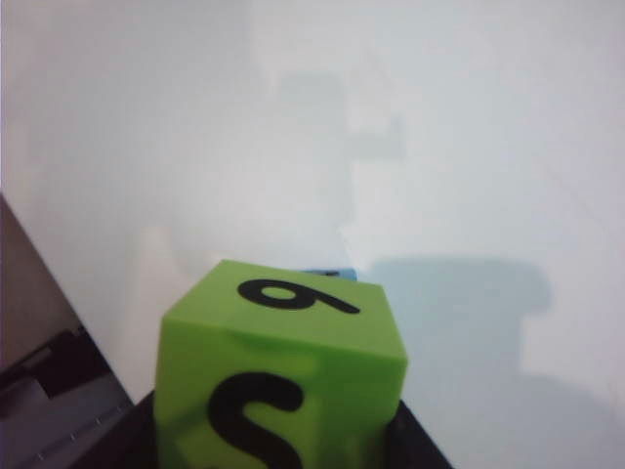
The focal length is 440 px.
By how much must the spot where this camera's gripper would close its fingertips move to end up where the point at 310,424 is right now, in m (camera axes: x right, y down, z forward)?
(0.007, 0.004, 0.001)

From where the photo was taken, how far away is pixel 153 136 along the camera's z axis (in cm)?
23.5

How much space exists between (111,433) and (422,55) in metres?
0.214

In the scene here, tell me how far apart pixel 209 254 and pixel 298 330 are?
143mm

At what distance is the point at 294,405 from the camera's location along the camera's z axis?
0.096 m

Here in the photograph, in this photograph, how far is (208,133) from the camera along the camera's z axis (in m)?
0.233

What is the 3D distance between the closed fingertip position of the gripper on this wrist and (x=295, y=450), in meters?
0.012

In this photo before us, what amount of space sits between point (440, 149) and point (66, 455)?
249mm

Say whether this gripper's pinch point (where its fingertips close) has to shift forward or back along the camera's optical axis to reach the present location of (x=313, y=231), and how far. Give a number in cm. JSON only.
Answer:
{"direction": "forward", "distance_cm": 13.4}

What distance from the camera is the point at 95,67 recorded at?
0.779ft

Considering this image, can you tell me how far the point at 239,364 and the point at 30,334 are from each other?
194 millimetres

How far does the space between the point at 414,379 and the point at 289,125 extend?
14.5cm

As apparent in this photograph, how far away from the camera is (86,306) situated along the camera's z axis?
0.235 m

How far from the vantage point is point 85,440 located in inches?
9.03

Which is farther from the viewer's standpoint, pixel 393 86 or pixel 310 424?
pixel 393 86

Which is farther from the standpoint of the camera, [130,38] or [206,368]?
[130,38]

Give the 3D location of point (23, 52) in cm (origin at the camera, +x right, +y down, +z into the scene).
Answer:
(-15.9, -9.8, 24.0)

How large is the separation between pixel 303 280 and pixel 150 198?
0.429 feet

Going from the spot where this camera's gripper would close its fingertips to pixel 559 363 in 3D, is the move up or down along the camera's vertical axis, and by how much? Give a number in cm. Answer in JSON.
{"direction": "down", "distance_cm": 2.8}

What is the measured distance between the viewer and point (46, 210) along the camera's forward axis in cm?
23.7

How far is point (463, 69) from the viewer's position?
0.226 meters

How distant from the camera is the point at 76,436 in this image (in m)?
0.230

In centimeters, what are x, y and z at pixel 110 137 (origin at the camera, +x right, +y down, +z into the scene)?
(-11.0, -5.1, 23.6)

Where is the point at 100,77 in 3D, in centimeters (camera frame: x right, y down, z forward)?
(-11.6, -8.3, 23.7)

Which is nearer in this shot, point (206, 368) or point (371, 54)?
point (206, 368)
